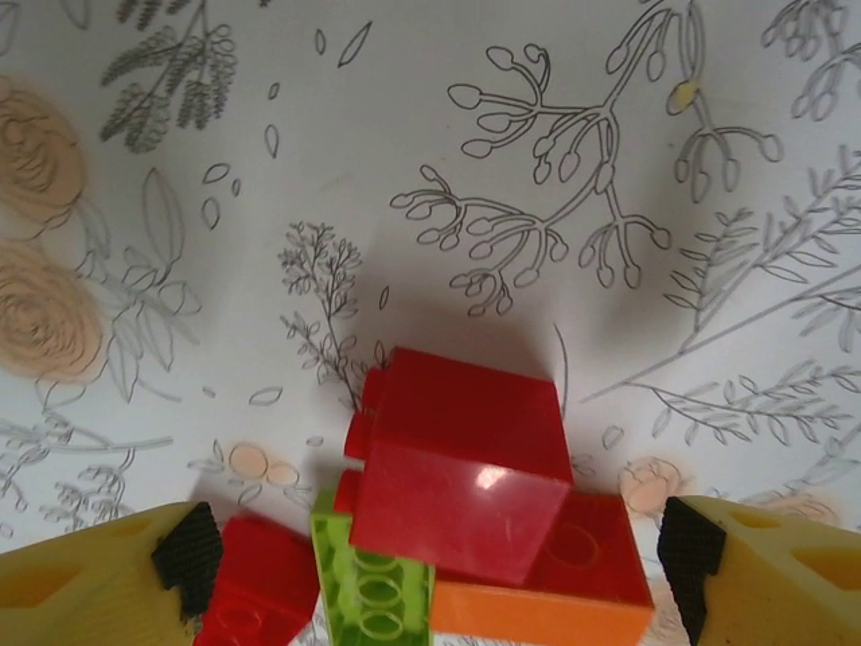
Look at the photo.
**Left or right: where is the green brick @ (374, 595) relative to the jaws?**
Left.

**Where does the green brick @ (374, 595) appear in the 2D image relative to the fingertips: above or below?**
Below.

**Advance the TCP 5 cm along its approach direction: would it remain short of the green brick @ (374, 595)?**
No.

